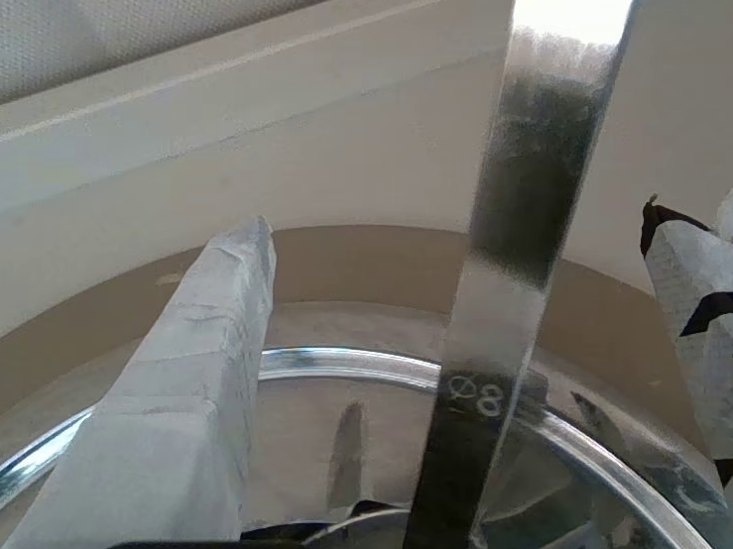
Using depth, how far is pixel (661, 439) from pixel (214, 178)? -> 0.143 m
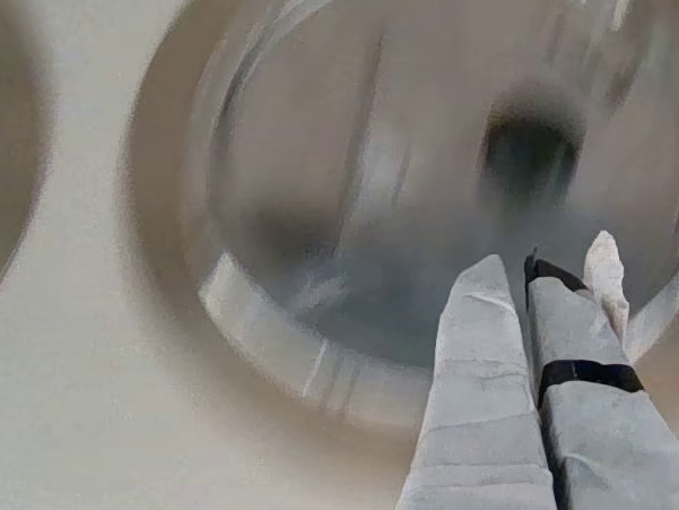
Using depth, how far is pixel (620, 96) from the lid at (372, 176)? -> 0.127 m
